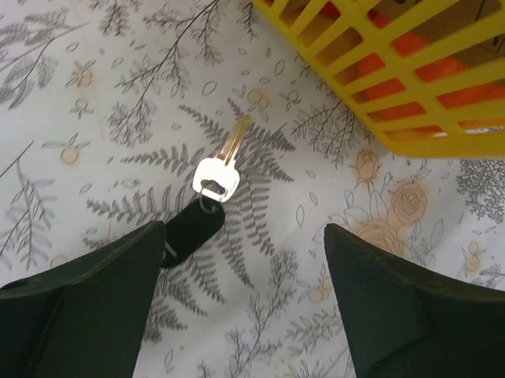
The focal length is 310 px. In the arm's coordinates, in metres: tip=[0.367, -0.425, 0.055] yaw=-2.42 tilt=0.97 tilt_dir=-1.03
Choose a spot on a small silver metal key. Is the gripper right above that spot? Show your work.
Small silver metal key: pixel (216, 169)
Spot straight below the gripper: (231, 226)
Offset right in the picture ≈ -0.008 m
Offset up in the picture ≈ 0.033 m
Picture right, in the arm's axes = (cos(yaw), sin(yaw)) = (cos(-2.42), sin(-2.42)) = (-0.751, -0.661)
Picture up, in the arm's axes = (-sin(yaw), cos(yaw)) = (0.661, -0.751)
Move = offset right * picture right + offset up * picture up = -0.008 * (-0.751, -0.661) + 0.033 * (0.661, -0.751) = (0.028, -0.019) m
Goal = tip + move = (0.367, -0.425) + (0.028, -0.019) = (0.395, -0.444) m
Distance to move = sqrt(0.028^2 + (-0.019)^2) = 0.034 m
Lined up (within 0.02 m)? 0.034 >= 0.02, so no
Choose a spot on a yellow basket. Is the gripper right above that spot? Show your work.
Yellow basket: pixel (314, 33)
Spot straight below the gripper: (231, 226)
Offset right in the picture ≈ 0.040 m
Offset up in the picture ≈ 0.105 m
Picture right, in the arm's axes = (cos(yaw), sin(yaw)) = (cos(-2.42), sin(-2.42)) = (-0.751, -0.661)
Picture up, in the arm's axes = (-sin(yaw), cos(yaw)) = (0.661, -0.751)
Move = offset right * picture right + offset up * picture up = 0.040 * (-0.751, -0.661) + 0.105 * (0.661, -0.751) = (0.039, -0.105) m
Goal = tip + move = (0.367, -0.425) + (0.039, -0.105) = (0.406, -0.530) m
Distance to move = sqrt(0.039^2 + (-0.105)^2) = 0.112 m
Lined up (within 0.02 m)? 0.112 >= 0.02, so no
